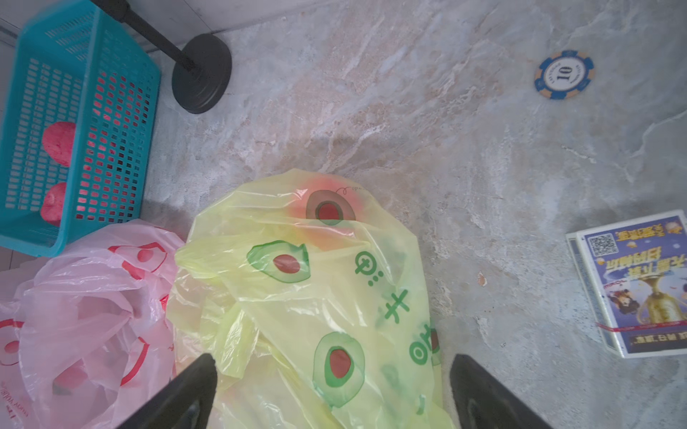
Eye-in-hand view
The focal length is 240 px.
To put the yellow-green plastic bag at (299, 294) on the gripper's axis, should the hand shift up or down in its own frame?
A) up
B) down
B

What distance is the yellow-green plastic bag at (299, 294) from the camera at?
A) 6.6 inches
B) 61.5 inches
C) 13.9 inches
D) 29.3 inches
A

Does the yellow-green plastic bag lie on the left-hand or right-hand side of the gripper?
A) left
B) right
A

